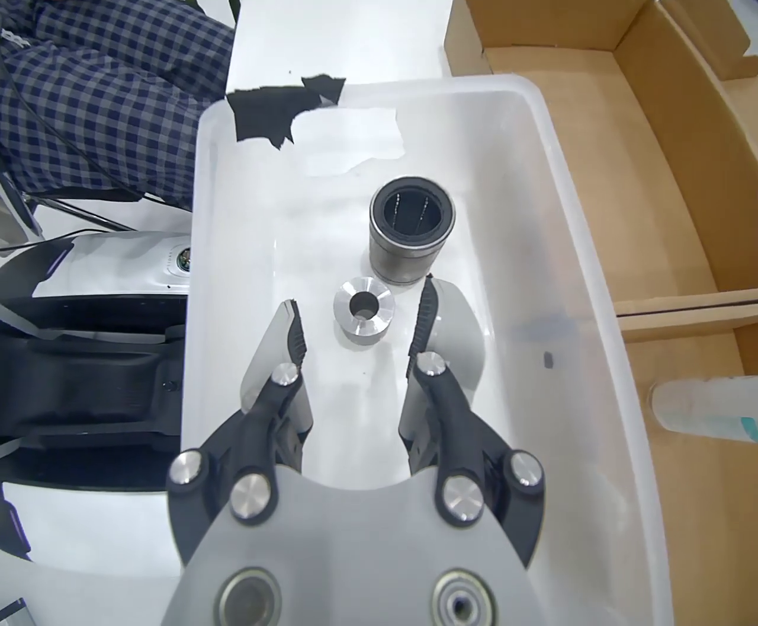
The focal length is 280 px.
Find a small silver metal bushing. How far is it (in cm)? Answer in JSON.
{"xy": [363, 321], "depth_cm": 17.2}
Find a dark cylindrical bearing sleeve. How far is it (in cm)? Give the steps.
Position in the image: (411, 238)
Opposite edges: (369, 230), (451, 230)
Size in the image = 451 - 369 = 82 px
Actual size ≈ 4.8 cm
Depth = focal length * actual size / size in the image = 280 * 4.8 / 82 = 16.4 cm
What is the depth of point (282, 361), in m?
0.094
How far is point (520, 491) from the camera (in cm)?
6.3
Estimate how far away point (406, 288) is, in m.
0.227
